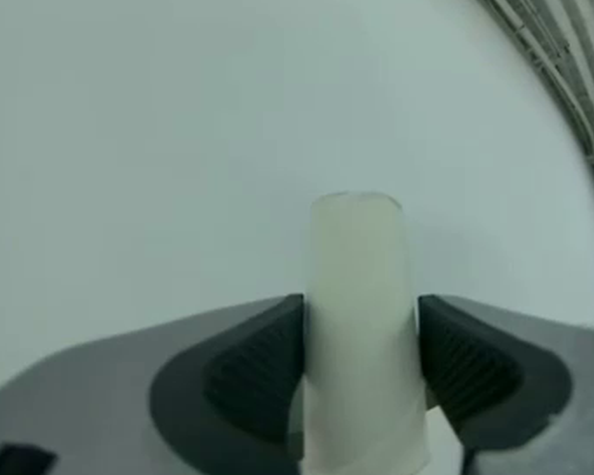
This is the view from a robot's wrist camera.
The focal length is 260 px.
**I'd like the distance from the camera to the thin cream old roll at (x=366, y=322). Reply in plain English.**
Relative to the camera, the thin cream old roll at (x=366, y=322) sits at a depth of 11.1cm.

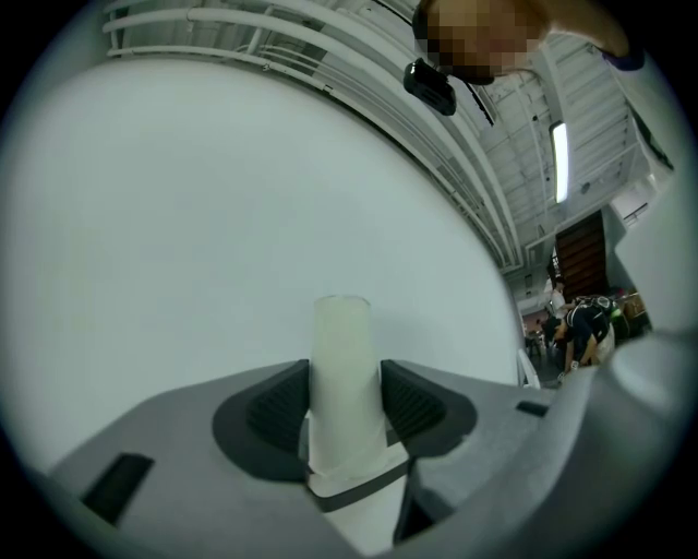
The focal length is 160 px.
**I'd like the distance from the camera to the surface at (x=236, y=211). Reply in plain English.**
Relative to the camera, the surface at (x=236, y=211) sits at a depth of 22.4cm.

